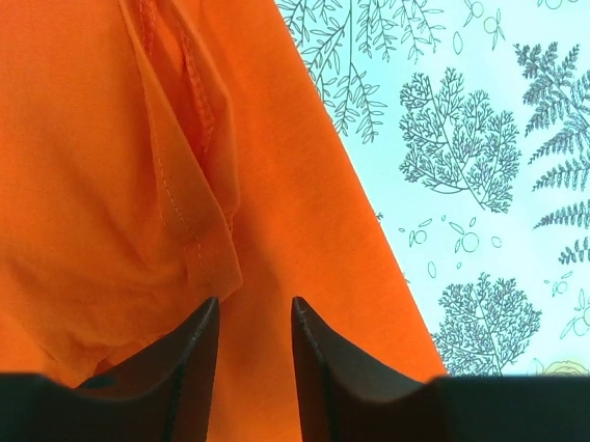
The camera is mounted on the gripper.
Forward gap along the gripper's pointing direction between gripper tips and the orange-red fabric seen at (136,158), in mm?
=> 44 mm.
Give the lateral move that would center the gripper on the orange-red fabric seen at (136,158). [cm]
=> Left 4.4 cm.
